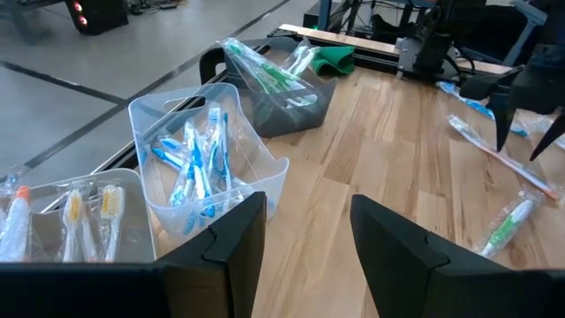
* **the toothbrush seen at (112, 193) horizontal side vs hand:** Left
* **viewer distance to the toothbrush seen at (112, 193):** 25.4 cm
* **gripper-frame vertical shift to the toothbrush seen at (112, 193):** Down 5.8 cm
